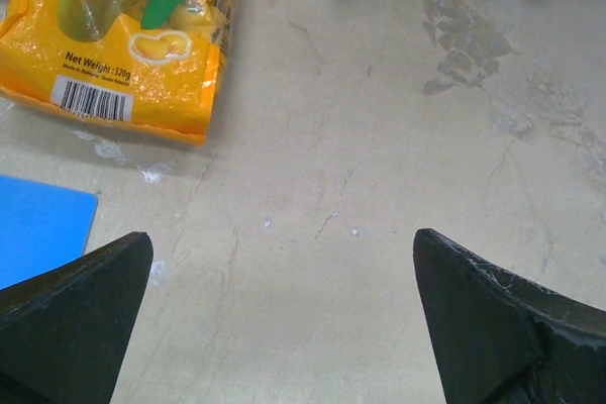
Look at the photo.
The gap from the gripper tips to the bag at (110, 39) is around 175 mm.
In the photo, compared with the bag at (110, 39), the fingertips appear lower.
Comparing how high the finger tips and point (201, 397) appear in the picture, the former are higher.
